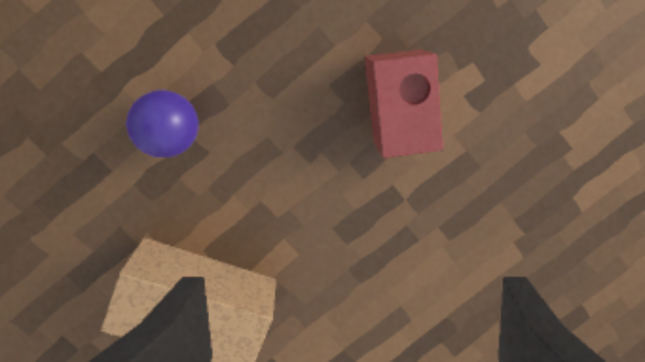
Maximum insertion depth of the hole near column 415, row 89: 0.8 cm
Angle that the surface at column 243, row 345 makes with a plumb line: 90°
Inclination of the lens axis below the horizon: 72°
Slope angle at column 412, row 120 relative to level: 0°
